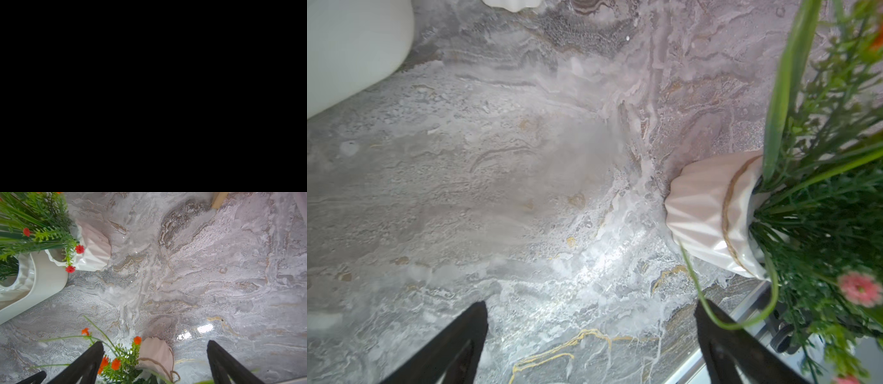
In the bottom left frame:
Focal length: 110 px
Ignoring sideways offset, the pot at pixel (x=156, y=354) is ahead of the fingertips along the tool axis by 5.5 centimeters.
Centering the claw on the pot at pixel (x=156, y=354) means moving it 0.3 centimeters right and 9.5 centimeters down.
